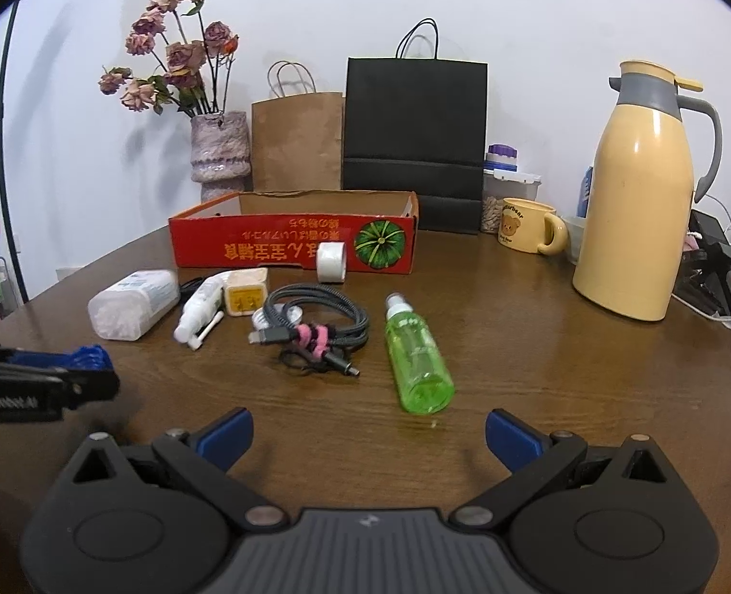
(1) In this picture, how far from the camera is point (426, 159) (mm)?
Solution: 603mm
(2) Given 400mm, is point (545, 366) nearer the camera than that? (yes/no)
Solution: Yes
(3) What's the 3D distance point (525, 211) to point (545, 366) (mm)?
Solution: 352mm
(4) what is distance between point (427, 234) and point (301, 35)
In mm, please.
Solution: 535mm
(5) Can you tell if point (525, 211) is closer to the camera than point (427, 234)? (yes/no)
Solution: Yes
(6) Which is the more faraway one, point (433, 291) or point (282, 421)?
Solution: Point (433, 291)
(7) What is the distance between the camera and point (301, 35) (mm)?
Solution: 627mm
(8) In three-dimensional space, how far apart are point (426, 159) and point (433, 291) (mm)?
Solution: 325mm
